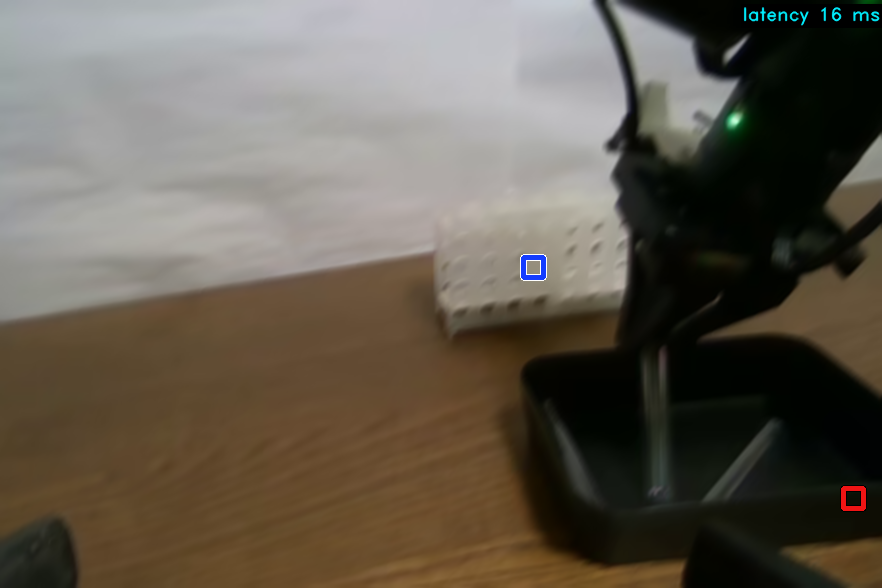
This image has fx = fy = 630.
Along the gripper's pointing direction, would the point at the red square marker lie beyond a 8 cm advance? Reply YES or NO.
YES

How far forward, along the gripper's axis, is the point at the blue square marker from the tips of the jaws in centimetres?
In the gripper's forward direction, the gap from the tips to the point at the blue square marker measures 39.4 cm.

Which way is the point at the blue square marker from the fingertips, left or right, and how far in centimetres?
Relative to the jaws, the side-to-side position of the point at the blue square marker is 11.1 cm right.

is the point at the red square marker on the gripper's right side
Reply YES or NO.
YES

